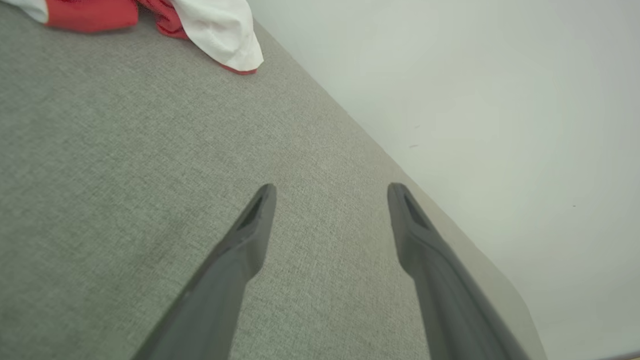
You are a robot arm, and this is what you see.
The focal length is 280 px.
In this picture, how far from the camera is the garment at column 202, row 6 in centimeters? 21.1 cm
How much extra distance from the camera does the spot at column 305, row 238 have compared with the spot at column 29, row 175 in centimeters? 8.7 cm
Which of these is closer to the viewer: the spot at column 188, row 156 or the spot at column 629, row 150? The spot at column 188, row 156
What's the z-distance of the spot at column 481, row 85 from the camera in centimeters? 52.3 cm
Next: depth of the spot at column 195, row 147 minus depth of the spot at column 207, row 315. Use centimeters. 12.8 cm
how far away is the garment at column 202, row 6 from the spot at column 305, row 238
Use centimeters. 19.4 cm
